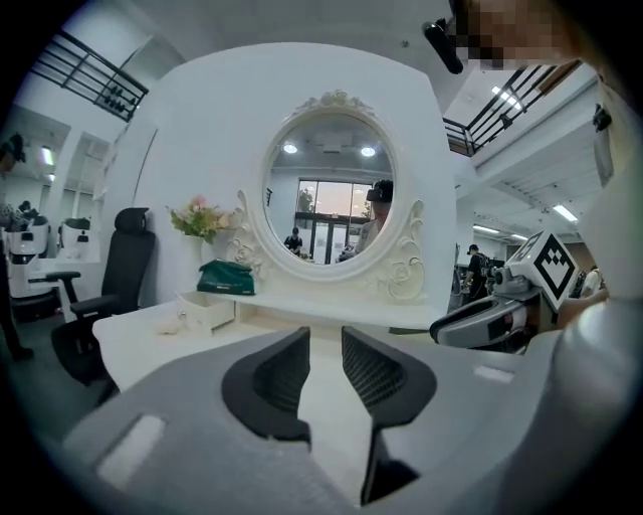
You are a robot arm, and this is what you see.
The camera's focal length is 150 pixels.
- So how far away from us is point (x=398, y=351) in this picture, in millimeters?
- 61 mm.
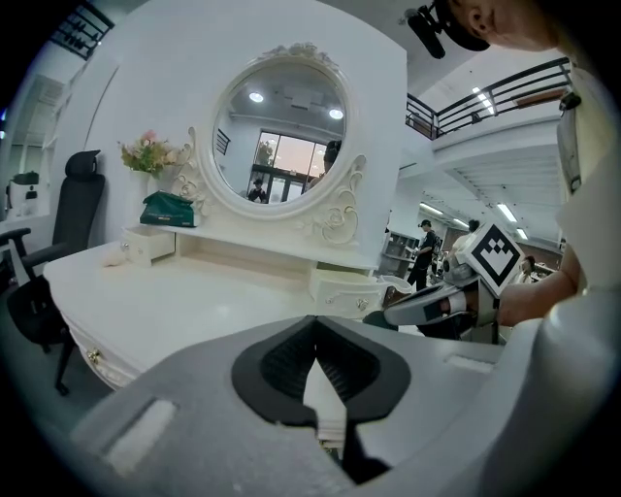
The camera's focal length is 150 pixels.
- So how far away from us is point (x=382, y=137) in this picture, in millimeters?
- 443 mm.
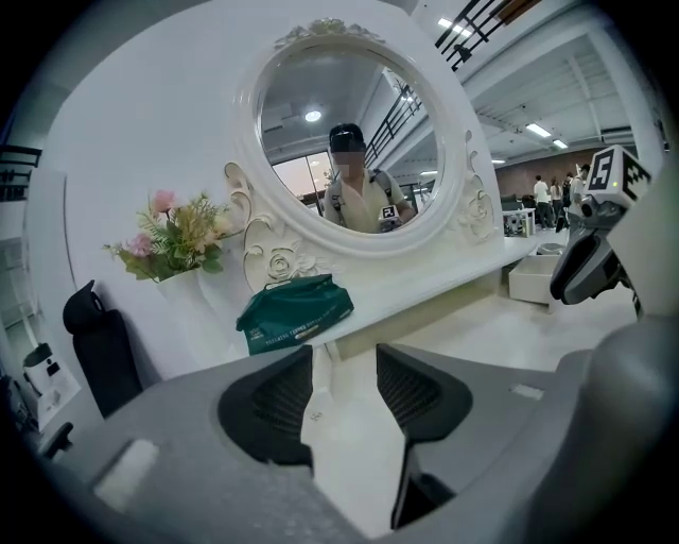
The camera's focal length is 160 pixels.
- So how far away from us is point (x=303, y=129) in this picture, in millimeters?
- 3024 mm.
